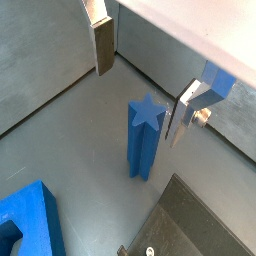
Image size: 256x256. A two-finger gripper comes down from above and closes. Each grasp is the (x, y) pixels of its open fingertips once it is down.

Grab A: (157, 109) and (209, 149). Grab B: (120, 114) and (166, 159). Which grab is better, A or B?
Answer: B

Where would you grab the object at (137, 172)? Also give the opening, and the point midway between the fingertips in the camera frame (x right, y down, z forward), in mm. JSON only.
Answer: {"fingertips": [[118, 128], [169, 139]], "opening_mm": 65, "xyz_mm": [24, 4, 198]}

